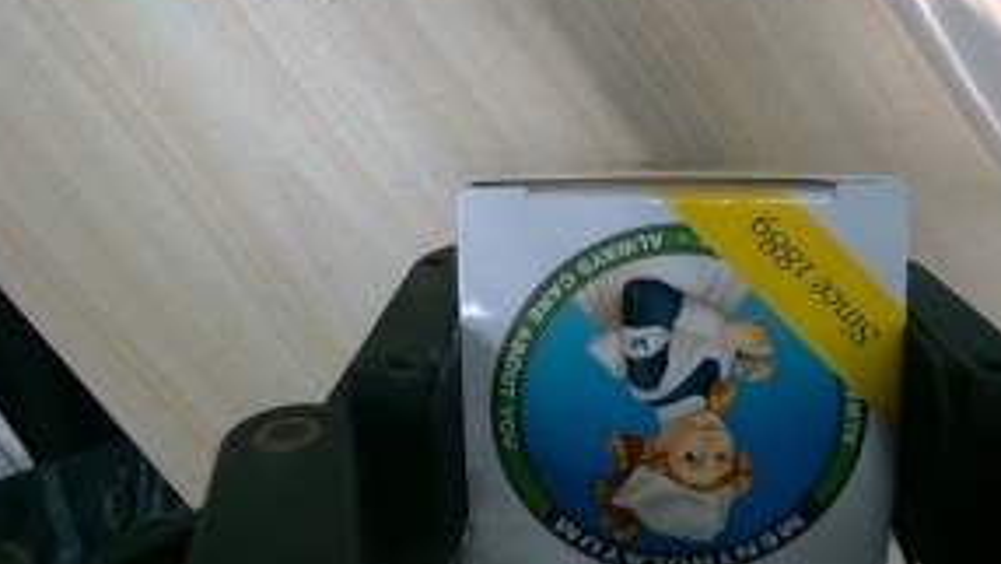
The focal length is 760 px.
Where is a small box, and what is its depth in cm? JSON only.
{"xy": [684, 317], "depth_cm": 7.3}
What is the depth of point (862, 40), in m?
0.16
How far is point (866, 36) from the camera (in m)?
0.16
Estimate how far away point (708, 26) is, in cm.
16.0
